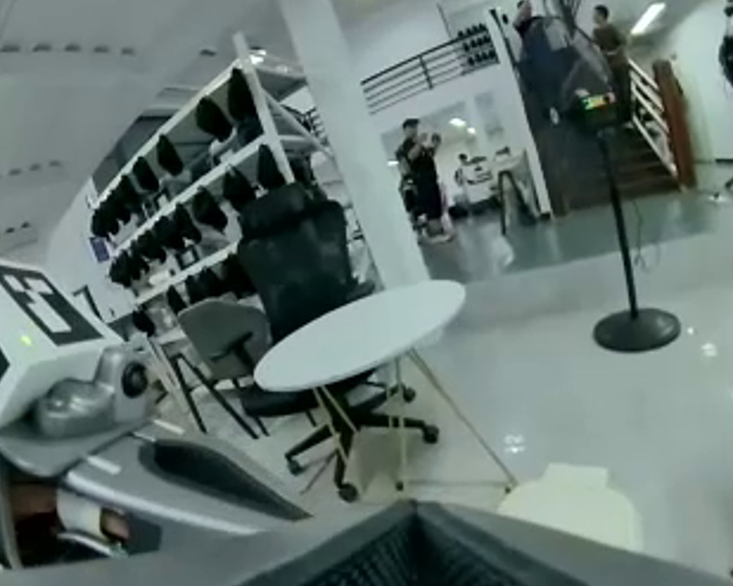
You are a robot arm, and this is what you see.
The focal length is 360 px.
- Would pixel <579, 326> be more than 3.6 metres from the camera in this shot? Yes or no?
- No
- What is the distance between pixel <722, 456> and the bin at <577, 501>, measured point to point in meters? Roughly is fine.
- Around 0.7 metres
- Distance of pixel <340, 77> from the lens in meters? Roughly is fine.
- Around 2.0 metres
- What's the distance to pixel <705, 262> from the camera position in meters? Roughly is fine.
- Around 1.5 metres
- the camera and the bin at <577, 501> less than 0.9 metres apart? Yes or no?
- Yes
